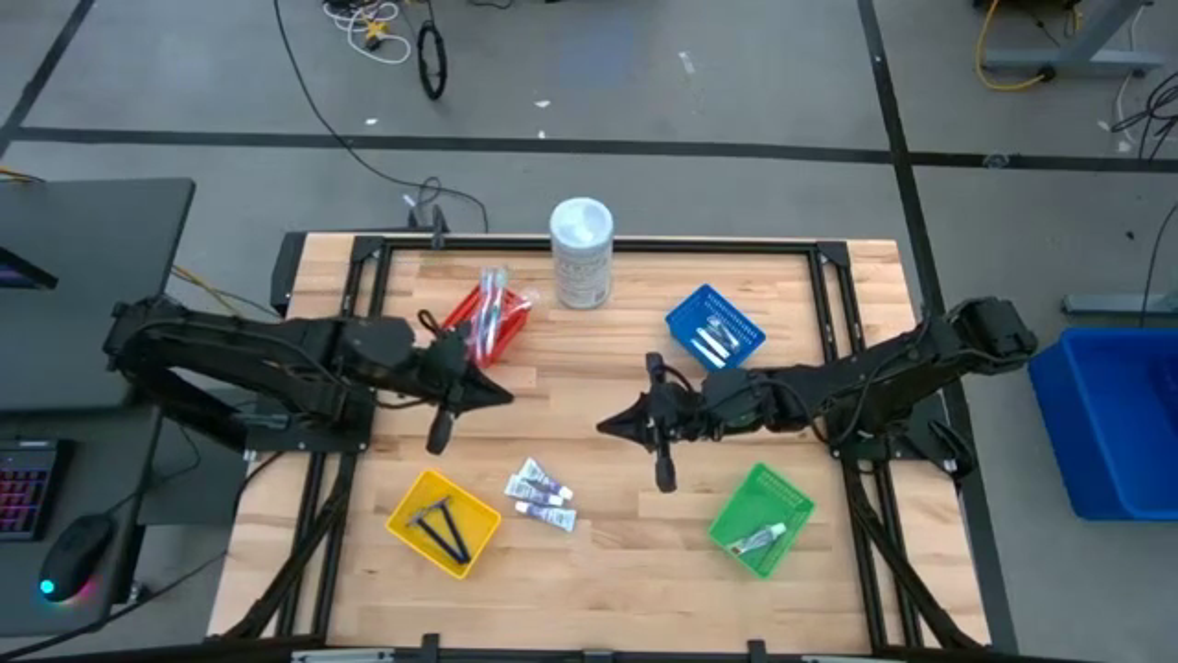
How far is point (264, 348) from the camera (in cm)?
69.8
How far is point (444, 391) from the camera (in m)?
0.732
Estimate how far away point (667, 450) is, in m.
0.759
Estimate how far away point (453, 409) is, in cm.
75.3
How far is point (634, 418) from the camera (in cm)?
79.3
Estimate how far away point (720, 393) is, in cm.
67.7
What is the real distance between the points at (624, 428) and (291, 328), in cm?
43.3
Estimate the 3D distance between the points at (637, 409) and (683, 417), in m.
0.076
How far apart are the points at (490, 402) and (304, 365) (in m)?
0.230
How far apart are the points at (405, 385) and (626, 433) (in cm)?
29.0
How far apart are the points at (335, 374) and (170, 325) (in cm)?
20.8
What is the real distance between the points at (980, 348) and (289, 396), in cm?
93.3
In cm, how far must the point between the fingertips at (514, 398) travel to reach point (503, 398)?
2.0
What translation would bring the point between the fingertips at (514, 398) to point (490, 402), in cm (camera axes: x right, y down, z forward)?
-3.0, 0.3, -1.7
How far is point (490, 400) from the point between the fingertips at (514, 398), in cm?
3.7
